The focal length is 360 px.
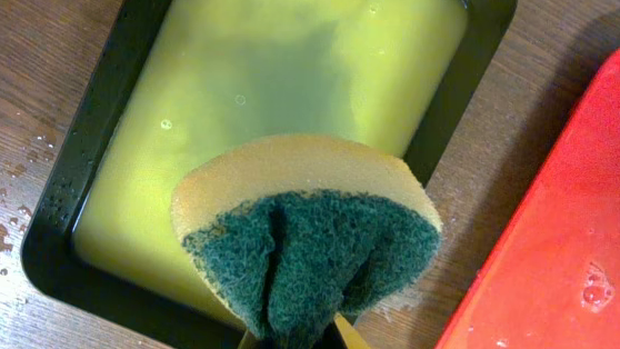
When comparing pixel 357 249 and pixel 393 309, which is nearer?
pixel 357 249

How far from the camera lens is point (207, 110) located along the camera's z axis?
0.228 meters

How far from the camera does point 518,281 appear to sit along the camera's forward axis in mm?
257

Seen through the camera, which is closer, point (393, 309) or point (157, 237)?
point (157, 237)

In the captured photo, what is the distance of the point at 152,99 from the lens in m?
0.224

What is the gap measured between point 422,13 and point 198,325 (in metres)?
0.246

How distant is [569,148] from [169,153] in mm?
268

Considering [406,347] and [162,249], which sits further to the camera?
[406,347]

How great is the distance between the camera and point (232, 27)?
0.739ft

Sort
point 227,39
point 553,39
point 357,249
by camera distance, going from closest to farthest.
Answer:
point 357,249, point 227,39, point 553,39

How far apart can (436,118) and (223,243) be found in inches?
7.56

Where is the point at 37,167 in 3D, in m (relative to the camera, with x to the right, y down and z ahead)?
(-0.175, -0.005, 0.223)

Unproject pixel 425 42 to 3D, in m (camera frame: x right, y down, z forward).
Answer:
(0.074, -0.084, 0.236)

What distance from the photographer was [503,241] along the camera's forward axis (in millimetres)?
238

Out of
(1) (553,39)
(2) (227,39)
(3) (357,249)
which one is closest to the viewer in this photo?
(3) (357,249)

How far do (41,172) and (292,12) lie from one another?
19.0cm

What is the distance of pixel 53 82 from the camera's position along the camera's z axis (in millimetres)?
220

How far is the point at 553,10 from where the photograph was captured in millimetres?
245

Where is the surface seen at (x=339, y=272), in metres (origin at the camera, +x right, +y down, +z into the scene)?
(0.005, 0.018, 0.066)

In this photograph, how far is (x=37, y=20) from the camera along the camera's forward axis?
21.7 cm

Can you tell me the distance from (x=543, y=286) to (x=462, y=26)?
0.621 ft

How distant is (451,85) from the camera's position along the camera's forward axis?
225 mm

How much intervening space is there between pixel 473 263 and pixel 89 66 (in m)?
0.287
